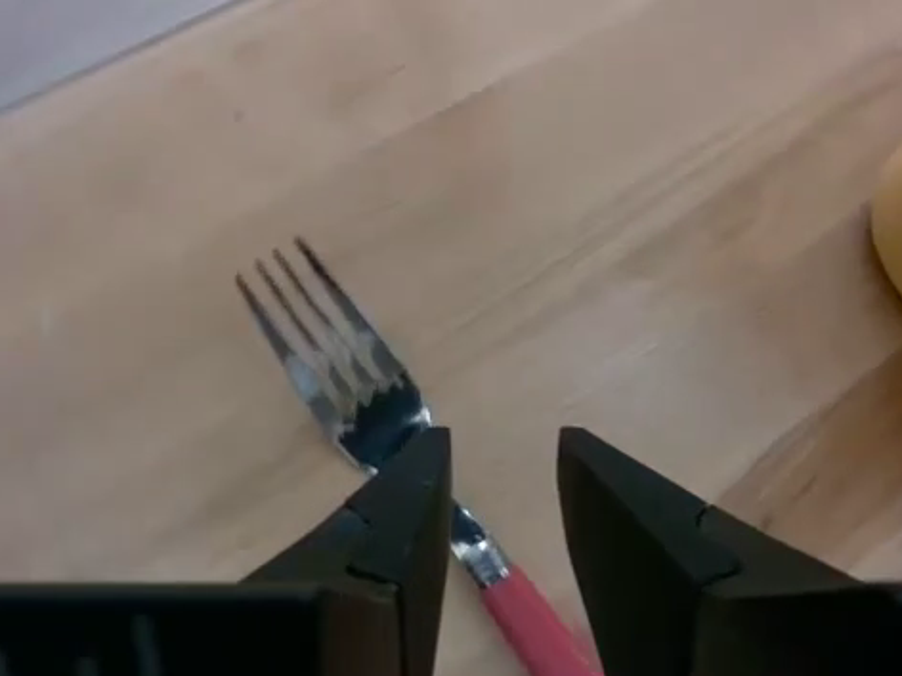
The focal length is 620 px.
In this frame, does nudging the silver fork at 346,373 right put more distance between it and the gripper?
Answer: No
Taking the handle at 503,594 as the fixed target, in which direction, right or left, must the silver fork at 346,373 travel within the frame?
Answer: Right
Moving 1.8 cm along the pointing direction, do the gripper's fingertips undershoot the handle at 503,594?
Answer: Yes
